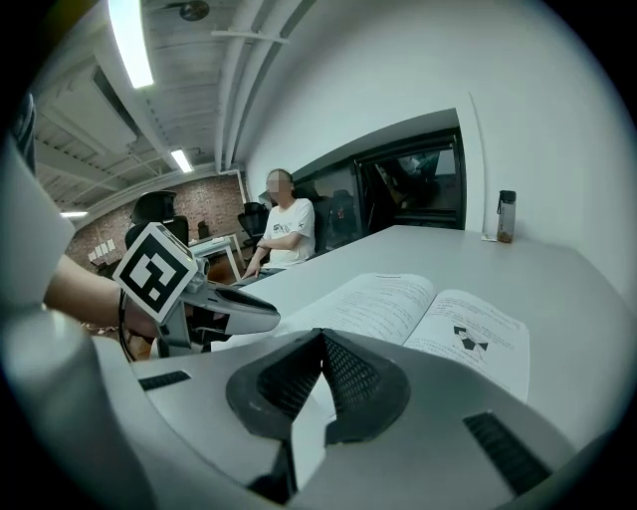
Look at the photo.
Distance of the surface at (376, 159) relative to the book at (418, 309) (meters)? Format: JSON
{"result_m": 1.267}
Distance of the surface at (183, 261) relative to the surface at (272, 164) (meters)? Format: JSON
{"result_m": 2.455}
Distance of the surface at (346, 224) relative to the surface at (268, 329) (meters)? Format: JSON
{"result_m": 1.589}
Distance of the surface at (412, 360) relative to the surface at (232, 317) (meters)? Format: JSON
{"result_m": 0.170}
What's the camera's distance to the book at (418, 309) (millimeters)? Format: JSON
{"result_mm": 213}
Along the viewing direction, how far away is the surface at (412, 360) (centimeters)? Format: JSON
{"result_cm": 5.4}
